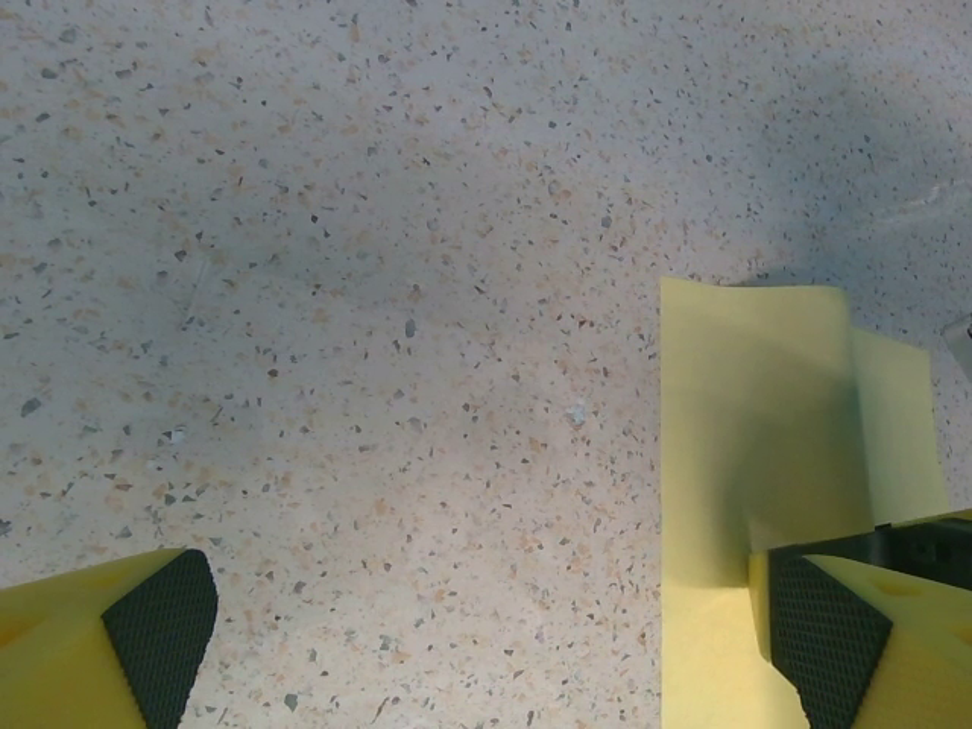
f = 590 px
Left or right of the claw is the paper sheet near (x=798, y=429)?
Horizontally, the paper sheet near (x=798, y=429) is offset from the gripper to the right.
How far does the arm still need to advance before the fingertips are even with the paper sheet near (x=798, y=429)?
To be level with the paper sheet near (x=798, y=429), the gripper must still advance 5.5 inches.
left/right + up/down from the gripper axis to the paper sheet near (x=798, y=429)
Aligning the claw with the paper sheet near (x=798, y=429) in the end effector's frame takes 4.9 inches right and 2.4 inches down.
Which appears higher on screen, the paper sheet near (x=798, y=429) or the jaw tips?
In the picture, the paper sheet near (x=798, y=429) appears higher than the jaw tips.
